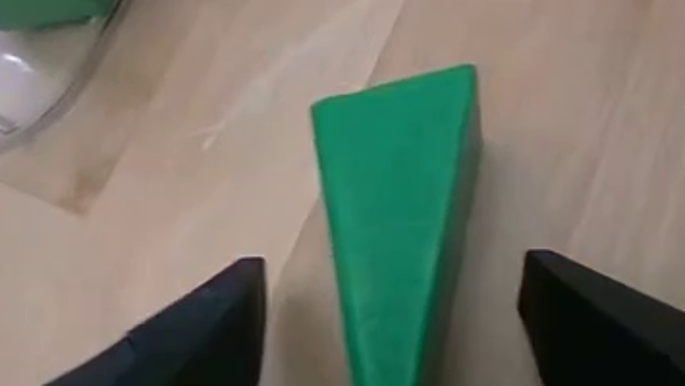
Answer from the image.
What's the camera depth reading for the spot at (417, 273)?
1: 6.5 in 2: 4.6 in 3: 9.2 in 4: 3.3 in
4
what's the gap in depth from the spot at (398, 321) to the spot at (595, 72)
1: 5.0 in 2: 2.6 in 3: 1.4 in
3
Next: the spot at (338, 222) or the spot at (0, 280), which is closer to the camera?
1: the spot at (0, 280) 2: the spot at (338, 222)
2
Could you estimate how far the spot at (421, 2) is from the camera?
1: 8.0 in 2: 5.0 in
2
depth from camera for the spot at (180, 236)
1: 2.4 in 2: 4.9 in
2
